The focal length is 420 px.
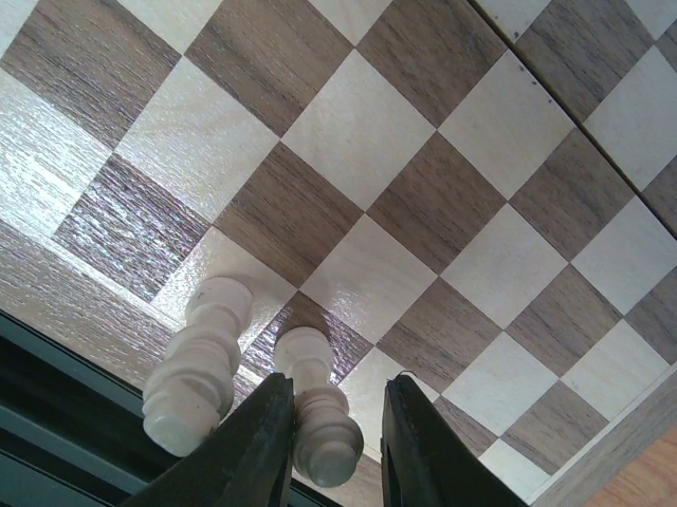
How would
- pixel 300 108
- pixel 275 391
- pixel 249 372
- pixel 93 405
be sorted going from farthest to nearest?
pixel 93 405 > pixel 249 372 > pixel 300 108 > pixel 275 391

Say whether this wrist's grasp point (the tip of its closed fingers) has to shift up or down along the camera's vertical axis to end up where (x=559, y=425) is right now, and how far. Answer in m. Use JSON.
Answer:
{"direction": "down", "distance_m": 0.029}

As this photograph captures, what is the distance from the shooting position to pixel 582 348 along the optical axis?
14.0 centimetres

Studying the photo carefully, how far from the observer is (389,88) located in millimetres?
109

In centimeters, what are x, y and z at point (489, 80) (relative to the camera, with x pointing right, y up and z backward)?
(4.1, 4.7, -11.1)

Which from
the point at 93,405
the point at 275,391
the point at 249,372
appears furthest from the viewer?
the point at 93,405

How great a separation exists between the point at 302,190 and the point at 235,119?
0.082 ft

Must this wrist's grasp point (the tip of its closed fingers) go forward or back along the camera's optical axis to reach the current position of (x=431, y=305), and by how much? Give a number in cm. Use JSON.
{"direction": "forward", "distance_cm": 3.3}

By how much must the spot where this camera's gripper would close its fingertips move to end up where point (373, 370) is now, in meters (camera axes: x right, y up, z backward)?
(0.010, -0.004, -0.038)

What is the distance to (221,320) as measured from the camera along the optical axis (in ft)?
0.34

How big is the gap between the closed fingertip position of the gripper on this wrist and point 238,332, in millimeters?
32

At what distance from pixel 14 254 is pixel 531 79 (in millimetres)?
148

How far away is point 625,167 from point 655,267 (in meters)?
0.04

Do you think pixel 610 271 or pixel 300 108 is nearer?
pixel 300 108

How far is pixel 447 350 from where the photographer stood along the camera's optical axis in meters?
0.13

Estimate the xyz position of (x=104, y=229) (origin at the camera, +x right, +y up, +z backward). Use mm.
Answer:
(-63, 6, -111)

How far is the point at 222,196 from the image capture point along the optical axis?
0.11m

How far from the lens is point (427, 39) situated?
0.11m

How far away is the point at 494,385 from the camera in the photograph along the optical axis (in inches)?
5.52

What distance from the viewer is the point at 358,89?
0.354ft

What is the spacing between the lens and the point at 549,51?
11.1 centimetres

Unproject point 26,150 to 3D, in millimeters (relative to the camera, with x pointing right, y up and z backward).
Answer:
(-79, 26, -103)

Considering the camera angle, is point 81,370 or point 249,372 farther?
point 81,370

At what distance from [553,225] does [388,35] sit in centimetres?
7.4

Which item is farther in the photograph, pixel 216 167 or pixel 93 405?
pixel 93 405

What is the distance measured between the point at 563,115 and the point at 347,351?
9.4 centimetres

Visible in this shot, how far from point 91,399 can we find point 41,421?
0.056ft
